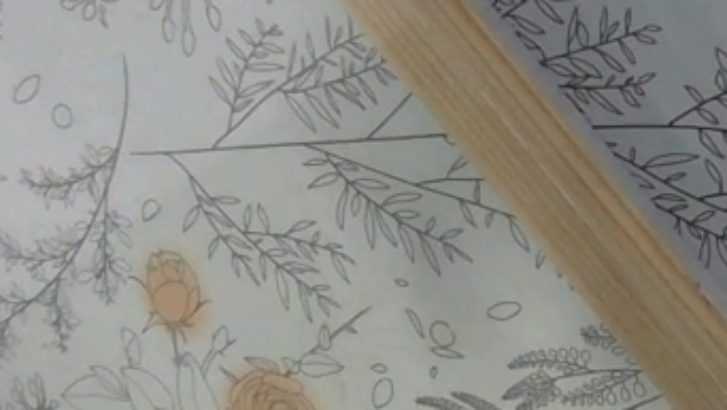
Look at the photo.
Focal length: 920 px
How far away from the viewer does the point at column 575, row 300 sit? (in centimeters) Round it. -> 18
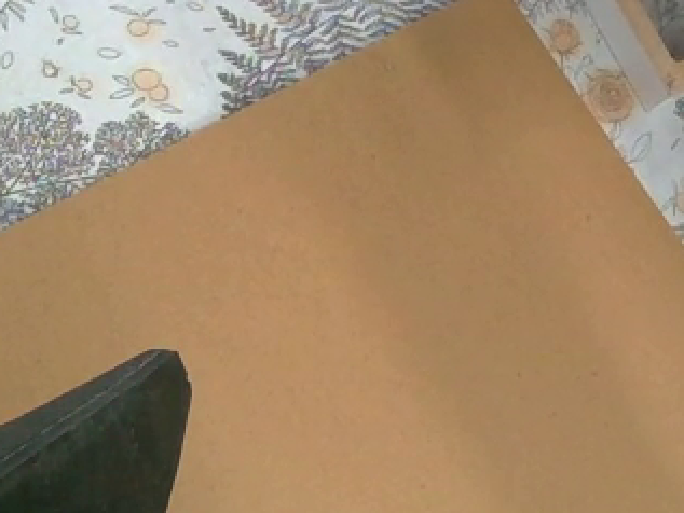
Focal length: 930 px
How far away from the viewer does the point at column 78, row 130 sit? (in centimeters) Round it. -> 39
